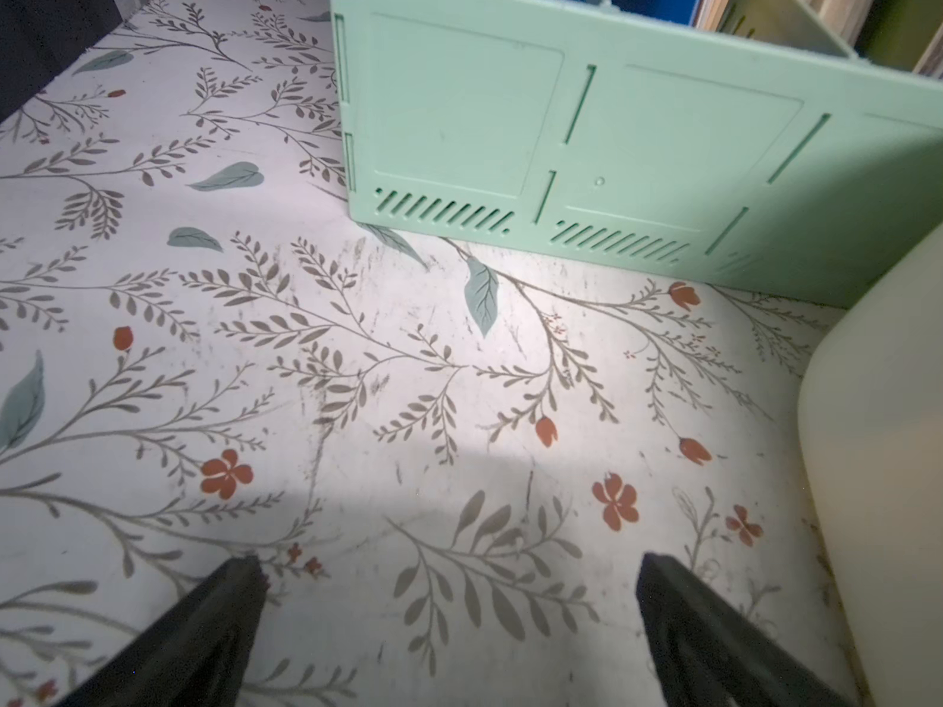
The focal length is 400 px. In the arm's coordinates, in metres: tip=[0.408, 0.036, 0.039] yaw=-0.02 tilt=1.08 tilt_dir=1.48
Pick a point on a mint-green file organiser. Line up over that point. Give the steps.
Mint-green file organiser: pixel (737, 158)
Going straight down, the gripper lands at: (434, 587)
Error right in the image: about 0.102 m
Error up in the image: about 0.122 m
Image right, in the arm's axes = (cos(yaw), sin(yaw)) = (cos(-0.02), sin(-0.02)) = (1.000, -0.020)
Image up, in the arm's axes = (-sin(yaw), cos(yaw)) = (0.020, 1.000)
Move = error right * image right + error up * image up = 0.102 * (1.000, -0.020) + 0.122 * (0.020, 1.000) = (0.104, 0.120) m
New position = tip + move = (0.408, 0.036) + (0.104, 0.120) = (0.512, 0.156) m
Length of the move = sqrt(0.104^2 + 0.120^2) = 0.159 m
Already lined up (within 0.02 m)? 0.159 >= 0.02, so no
